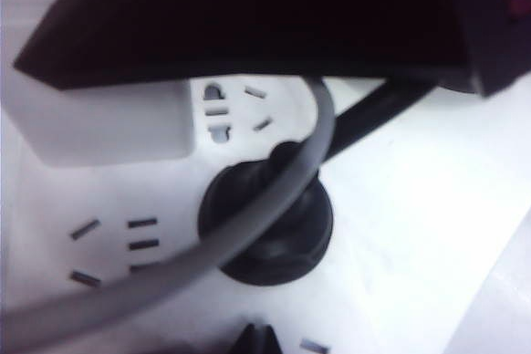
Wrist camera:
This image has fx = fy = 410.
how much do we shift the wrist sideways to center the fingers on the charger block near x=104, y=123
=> 4.0 cm left
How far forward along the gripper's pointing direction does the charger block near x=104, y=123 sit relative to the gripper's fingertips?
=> 3.2 cm
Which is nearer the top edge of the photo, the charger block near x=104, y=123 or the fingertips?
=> the charger block near x=104, y=123
